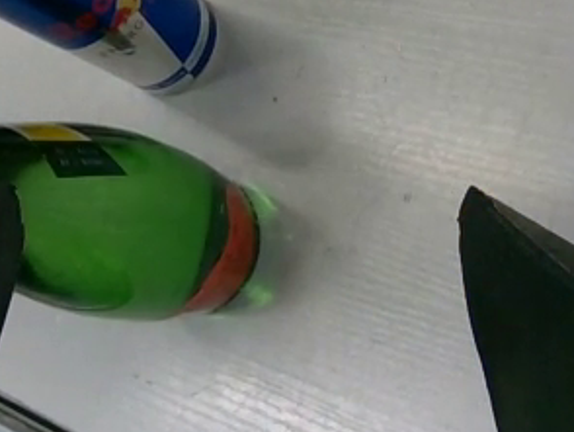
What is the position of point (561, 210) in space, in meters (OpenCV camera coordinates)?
(0.095, -0.003, 0.272)

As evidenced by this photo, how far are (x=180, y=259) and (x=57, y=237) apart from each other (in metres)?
0.05

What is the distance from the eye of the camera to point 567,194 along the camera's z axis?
27.1 centimetres

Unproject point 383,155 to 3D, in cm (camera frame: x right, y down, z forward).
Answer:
(3.8, -2.4, 30.5)

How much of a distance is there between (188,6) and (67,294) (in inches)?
5.68

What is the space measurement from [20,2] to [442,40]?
16.1cm

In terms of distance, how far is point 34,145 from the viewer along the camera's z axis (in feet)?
0.75

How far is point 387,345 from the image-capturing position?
293 millimetres

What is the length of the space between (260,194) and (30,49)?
174mm

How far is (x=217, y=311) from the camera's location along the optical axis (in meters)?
0.33

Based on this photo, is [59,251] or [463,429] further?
[463,429]

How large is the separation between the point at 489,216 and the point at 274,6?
0.23 m

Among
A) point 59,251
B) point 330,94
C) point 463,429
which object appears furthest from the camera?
point 330,94

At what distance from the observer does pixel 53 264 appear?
0.23 m

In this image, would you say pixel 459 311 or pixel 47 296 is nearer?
pixel 47 296

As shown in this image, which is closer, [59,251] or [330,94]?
[59,251]

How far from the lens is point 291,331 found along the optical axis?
31.2 centimetres

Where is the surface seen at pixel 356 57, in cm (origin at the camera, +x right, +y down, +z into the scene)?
(2.9, -6.6, 31.8)

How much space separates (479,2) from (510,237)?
0.20 m

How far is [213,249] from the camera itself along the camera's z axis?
286 mm

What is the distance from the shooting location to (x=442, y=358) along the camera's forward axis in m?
0.28

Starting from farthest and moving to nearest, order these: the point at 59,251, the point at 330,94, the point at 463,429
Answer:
1. the point at 330,94
2. the point at 463,429
3. the point at 59,251

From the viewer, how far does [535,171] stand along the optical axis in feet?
0.91
